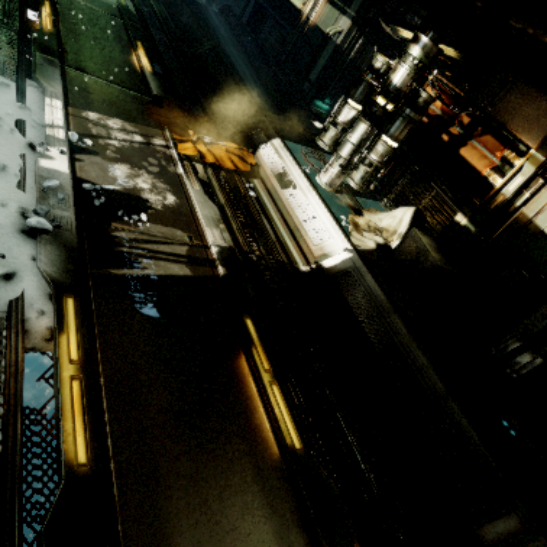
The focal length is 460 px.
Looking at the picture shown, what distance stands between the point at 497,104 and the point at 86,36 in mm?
6729

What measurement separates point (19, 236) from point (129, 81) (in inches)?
187

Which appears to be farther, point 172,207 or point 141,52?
point 141,52

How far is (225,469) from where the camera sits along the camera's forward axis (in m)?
3.29

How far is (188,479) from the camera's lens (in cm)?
308

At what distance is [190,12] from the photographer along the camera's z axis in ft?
39.3

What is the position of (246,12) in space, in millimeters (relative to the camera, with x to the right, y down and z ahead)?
(-826, -7661, 13614)

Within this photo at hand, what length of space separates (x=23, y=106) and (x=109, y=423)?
4.06m

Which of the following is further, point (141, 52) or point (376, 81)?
point (141, 52)

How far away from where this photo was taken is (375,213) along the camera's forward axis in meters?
7.55

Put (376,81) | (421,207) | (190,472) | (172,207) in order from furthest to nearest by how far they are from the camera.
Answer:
(421,207)
(376,81)
(172,207)
(190,472)

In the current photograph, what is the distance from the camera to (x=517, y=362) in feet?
18.9

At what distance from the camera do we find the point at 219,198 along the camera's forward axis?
626 centimetres

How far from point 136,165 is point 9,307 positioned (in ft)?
9.65

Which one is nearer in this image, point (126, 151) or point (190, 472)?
point (190, 472)

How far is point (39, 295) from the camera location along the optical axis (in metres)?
3.48

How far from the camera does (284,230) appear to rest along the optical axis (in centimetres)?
656

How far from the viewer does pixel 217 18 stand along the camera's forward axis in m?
12.9

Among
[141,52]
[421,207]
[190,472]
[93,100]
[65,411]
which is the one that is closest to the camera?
[65,411]

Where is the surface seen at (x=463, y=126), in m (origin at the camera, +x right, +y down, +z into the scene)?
(2.92, -2.28, 7.40)

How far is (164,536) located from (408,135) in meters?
5.55

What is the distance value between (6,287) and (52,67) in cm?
439

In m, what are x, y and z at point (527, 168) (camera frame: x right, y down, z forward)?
(3.36, -1.40, 6.41)
